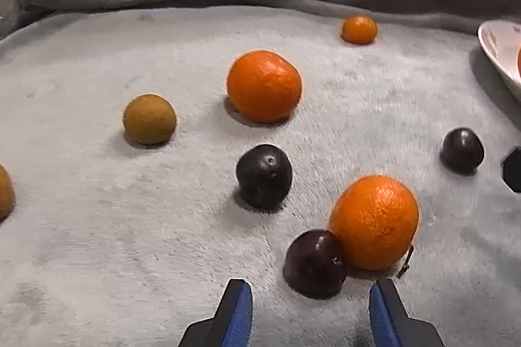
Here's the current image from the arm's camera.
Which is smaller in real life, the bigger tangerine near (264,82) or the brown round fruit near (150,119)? brown round fruit
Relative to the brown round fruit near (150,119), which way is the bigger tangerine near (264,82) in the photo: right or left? right
